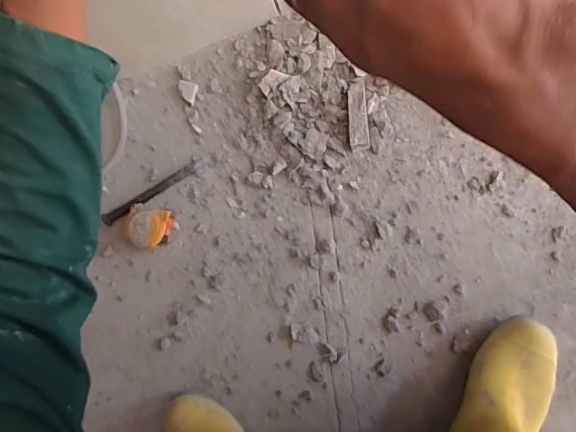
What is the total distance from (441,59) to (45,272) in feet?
0.96

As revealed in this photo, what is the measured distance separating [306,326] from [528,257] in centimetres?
30.9

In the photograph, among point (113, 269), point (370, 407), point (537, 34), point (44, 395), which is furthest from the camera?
point (113, 269)

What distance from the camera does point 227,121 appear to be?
68.0 cm

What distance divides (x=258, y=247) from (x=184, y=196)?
134 millimetres

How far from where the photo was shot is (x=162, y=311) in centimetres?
69.8

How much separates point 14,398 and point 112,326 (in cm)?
48.5

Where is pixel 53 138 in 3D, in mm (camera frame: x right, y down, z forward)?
(-147, -49, 294)

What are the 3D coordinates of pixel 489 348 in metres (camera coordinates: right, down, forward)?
(0.259, 0.169, 0.589)

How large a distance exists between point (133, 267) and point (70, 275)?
366 millimetres

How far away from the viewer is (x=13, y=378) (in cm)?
26.3

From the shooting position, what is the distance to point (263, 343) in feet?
2.15

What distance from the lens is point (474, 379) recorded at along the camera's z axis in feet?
1.90

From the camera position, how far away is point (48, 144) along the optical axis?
0.965 ft

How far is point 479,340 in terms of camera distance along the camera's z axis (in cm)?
61.6

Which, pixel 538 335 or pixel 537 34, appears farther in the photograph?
pixel 538 335

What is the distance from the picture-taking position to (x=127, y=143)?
0.71m

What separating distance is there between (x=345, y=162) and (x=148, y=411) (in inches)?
18.46

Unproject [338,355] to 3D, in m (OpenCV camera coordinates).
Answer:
(0.070, 0.194, 0.645)

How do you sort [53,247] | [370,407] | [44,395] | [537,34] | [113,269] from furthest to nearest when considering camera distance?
[113,269] > [370,407] > [53,247] > [44,395] > [537,34]

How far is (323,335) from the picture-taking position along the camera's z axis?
64.8 centimetres

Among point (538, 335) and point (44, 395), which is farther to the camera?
point (538, 335)

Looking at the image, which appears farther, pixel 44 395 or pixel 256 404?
pixel 256 404
